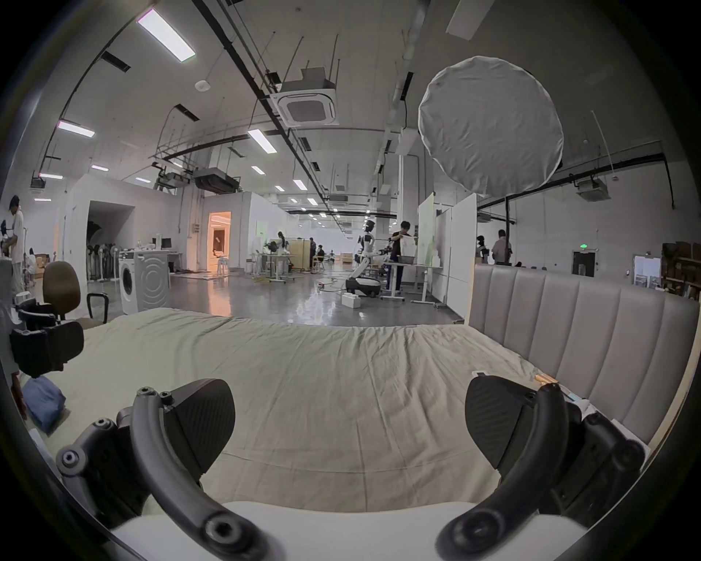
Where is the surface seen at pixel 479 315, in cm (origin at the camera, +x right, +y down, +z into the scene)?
(66.1, 17.6, 92.7)

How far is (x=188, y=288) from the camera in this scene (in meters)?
4.00

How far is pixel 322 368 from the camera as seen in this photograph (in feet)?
2.02

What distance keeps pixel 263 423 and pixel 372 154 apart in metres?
7.76

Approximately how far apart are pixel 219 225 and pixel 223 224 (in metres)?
0.22

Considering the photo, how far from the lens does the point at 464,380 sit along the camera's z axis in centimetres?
53.1

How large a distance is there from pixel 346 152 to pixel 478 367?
7743 millimetres

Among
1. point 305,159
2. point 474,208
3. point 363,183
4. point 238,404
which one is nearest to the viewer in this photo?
point 238,404

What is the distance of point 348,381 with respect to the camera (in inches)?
21.67

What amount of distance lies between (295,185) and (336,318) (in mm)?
6488

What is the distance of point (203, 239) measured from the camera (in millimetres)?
6397

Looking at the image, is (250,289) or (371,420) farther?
(250,289)

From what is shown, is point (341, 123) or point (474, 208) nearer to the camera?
point (474, 208)

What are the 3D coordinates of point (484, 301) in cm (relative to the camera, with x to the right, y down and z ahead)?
(66.2, 10.1, 88.9)

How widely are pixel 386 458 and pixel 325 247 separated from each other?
741.3 centimetres

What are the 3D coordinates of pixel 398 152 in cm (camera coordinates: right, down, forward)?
(119.4, -322.3, 449.2)

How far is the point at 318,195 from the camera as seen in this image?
763.7 centimetres

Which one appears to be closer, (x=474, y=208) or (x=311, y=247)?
(x=474, y=208)

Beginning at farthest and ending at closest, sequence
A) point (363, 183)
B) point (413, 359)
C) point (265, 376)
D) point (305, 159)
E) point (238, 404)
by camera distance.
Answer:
1. point (363, 183)
2. point (305, 159)
3. point (413, 359)
4. point (265, 376)
5. point (238, 404)

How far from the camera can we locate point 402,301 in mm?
3906

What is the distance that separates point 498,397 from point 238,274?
7362 millimetres

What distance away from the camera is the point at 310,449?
0.986 ft

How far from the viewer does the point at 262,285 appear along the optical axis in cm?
487.5
